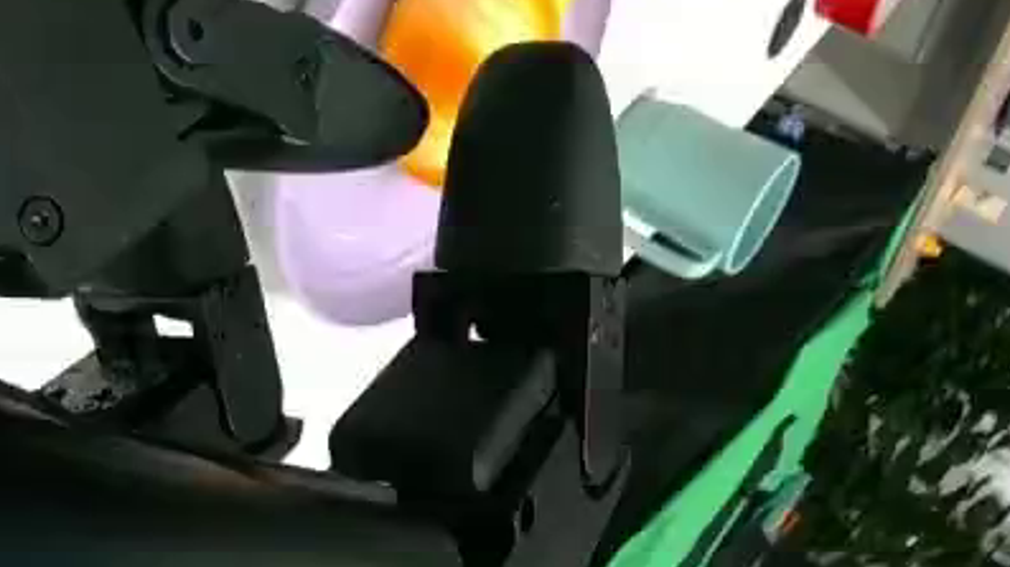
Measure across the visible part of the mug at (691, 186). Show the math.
Real size ≈ 9.2 cm
Edges: (659, 266), (718, 123)
Size in pixels = √((718 - 659)² + (266 - 123)²) = 155 px
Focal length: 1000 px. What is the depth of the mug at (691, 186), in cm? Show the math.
Depth = focal length × real size / size in pixels = 1000 × 9.2 / 155 = 59.4 cm
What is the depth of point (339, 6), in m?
0.291
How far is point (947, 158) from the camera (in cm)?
202.8
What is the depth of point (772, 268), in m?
1.097
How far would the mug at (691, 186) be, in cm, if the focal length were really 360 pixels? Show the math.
Depth = focal length × real size / size in pixels = 360 × 9.2 / 155 = 21.4 cm
